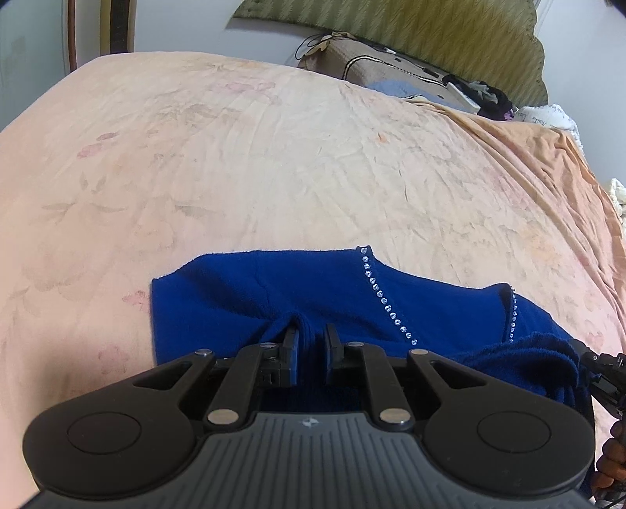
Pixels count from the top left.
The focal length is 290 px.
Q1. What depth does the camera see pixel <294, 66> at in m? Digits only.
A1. 1.037

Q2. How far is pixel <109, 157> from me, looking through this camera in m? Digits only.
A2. 0.227

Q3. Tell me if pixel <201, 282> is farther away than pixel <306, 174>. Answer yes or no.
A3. no

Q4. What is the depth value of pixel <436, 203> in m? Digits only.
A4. 0.326

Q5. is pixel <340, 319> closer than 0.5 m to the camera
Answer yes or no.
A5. yes

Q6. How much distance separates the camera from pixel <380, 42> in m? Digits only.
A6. 1.029

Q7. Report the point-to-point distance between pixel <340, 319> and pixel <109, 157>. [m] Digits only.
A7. 0.262

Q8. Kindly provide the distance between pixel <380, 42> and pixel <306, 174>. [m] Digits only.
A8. 1.208

